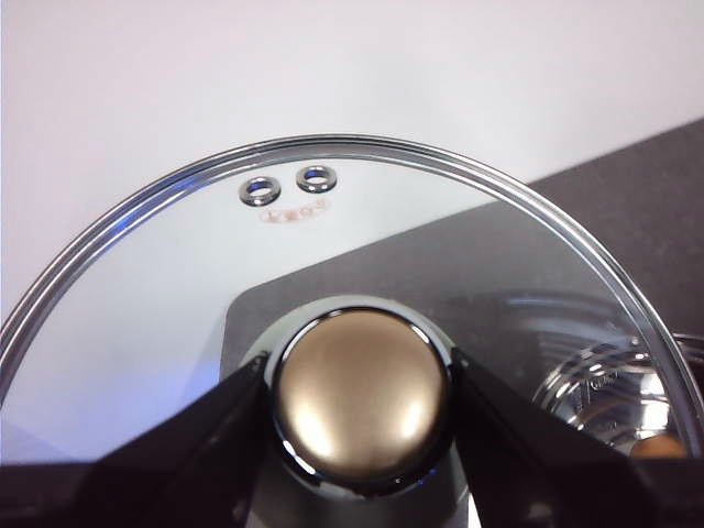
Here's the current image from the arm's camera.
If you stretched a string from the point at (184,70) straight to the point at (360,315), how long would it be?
64.0 centimetres.
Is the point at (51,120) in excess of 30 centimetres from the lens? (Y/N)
Y.
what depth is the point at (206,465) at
8.5 centimetres.
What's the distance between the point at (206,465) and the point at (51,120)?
66.7 centimetres.
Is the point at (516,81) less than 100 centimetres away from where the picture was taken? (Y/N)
Y.
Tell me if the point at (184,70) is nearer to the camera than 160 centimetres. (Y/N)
Y.
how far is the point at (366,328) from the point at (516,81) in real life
72.2 centimetres.
